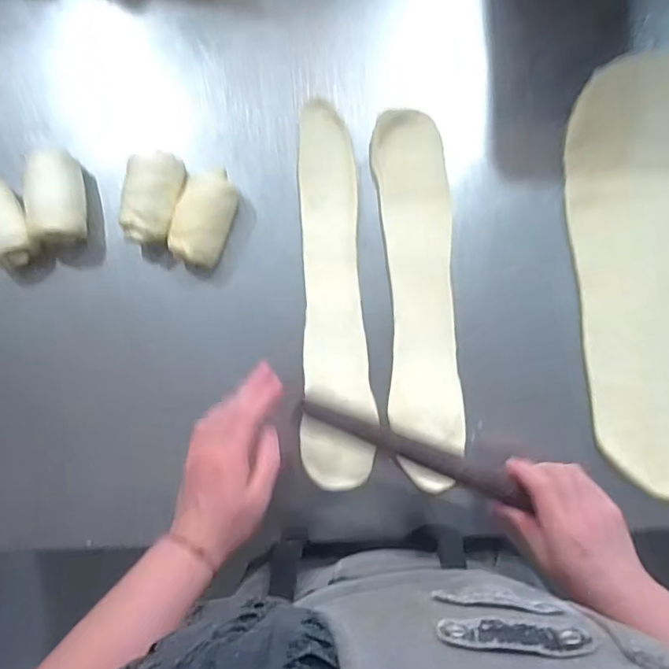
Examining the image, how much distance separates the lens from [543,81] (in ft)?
1.92

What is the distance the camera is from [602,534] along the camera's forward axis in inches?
17.30

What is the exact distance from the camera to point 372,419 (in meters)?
0.55

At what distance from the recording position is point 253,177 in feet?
1.88

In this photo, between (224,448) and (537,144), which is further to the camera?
(537,144)

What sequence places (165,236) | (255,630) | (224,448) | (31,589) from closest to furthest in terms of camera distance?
(255,630), (224,448), (165,236), (31,589)

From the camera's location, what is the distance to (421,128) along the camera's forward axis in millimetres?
572

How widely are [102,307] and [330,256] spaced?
0.25 meters

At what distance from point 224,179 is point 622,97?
0.43 m

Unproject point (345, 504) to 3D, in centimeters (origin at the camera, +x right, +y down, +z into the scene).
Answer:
(1.2, 18.5, 57.5)

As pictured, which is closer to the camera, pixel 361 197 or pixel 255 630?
pixel 255 630

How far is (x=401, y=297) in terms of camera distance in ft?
1.85

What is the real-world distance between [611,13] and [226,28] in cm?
42.7

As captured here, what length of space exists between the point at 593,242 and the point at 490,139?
6.23 inches

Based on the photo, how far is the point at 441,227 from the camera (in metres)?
0.57

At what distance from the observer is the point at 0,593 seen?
1360mm

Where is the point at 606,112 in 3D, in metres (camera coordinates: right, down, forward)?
(0.292, -0.239, 0.570)

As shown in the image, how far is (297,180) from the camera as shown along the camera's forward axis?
1.859ft

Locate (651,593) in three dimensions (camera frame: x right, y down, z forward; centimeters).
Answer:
(24.9, 20.4, 41.7)

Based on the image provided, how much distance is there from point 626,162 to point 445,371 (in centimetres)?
29.8

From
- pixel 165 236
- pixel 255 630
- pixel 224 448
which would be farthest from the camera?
pixel 165 236

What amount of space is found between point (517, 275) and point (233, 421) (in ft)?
1.10

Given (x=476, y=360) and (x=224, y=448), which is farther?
(x=476, y=360)
